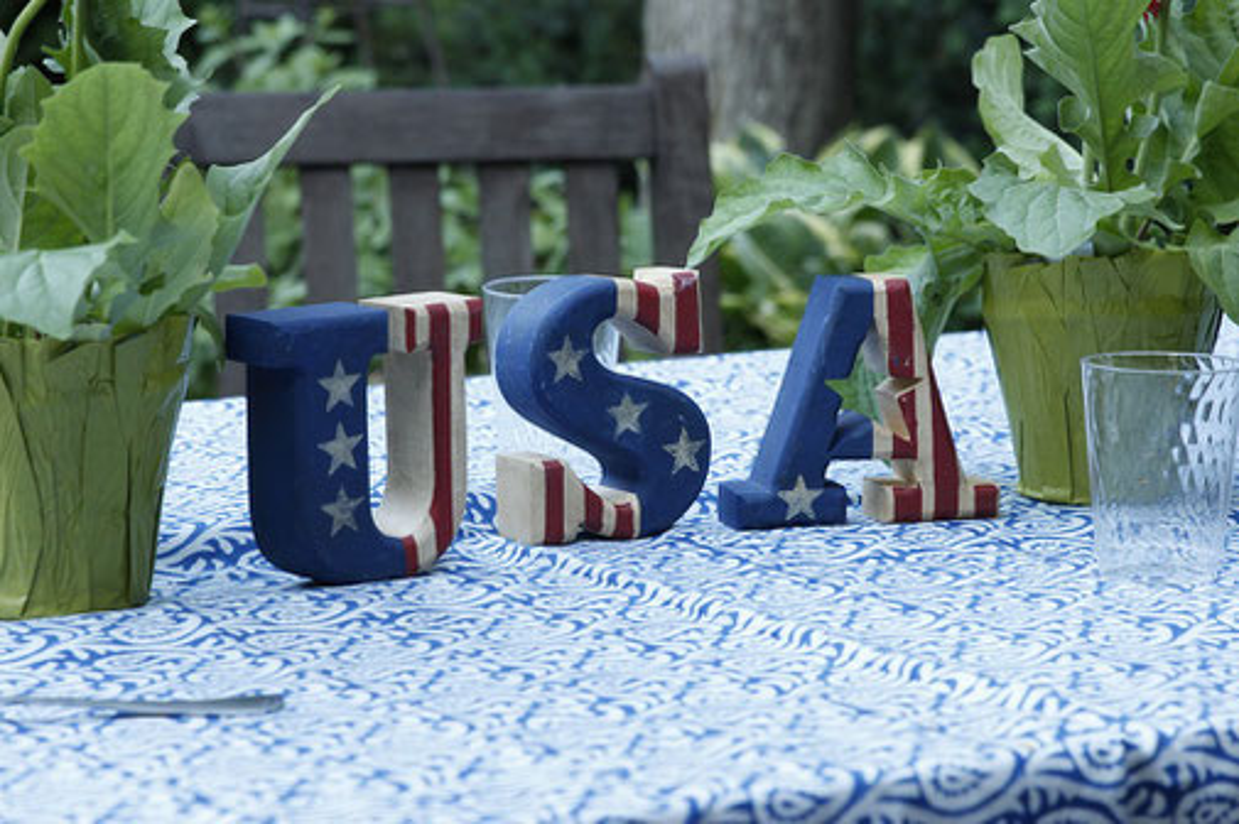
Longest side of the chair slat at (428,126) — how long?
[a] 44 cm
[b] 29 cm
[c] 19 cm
a
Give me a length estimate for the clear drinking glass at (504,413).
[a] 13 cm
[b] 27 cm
a
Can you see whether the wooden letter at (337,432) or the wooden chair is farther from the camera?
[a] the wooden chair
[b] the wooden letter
a
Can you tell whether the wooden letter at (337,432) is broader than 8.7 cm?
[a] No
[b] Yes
b
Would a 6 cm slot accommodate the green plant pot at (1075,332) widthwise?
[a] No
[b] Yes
a
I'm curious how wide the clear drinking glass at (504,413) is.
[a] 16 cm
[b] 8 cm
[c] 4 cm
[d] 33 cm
b
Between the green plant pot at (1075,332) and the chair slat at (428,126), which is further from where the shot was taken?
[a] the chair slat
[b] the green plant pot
a
